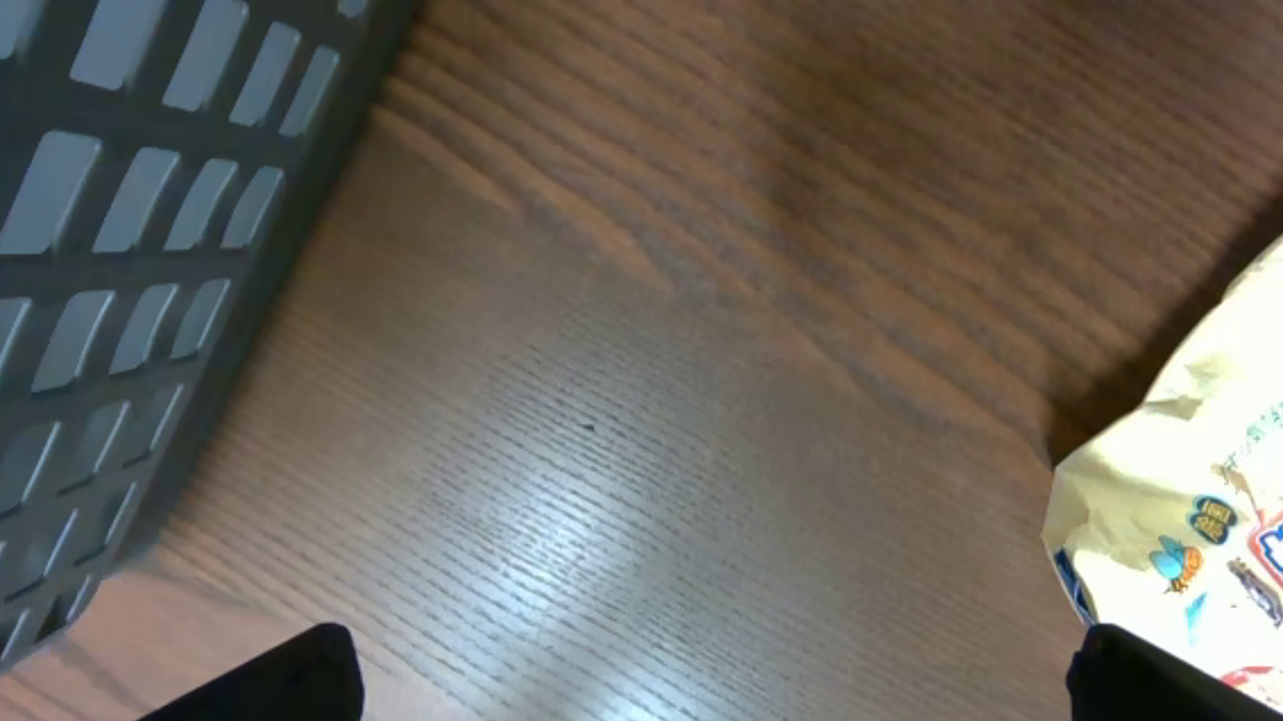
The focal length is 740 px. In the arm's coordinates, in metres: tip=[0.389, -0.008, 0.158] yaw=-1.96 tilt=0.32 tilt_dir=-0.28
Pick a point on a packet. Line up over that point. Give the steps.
Packet: pixel (1234, 533)
Going straight down, the gripper lands at: (722, 441)
Error right in the image ≈ 0.157 m
Error up in the image ≈ -0.019 m
Image right, in the arm's axes = (cos(yaw), sin(yaw)) = (cos(-1.96), sin(-1.96)) = (-0.379, -0.925)
Image up, in the arm's axes = (-sin(yaw), cos(yaw)) = (0.925, -0.379)
Move = error right * image right + error up * image up = 0.157 * (-0.379, -0.925) + (-0.019) * (0.925, -0.379) = (-0.077, -0.138) m
Goal = tip + move = (0.389, -0.008) + (-0.077, -0.138) = (0.312, -0.146) m
Length of the move = sqrt((-0.077)^2 + (-0.138)^2) = 0.158 m
Lined up to begin with (within 0.02 m)? 0.158 >= 0.02, so no
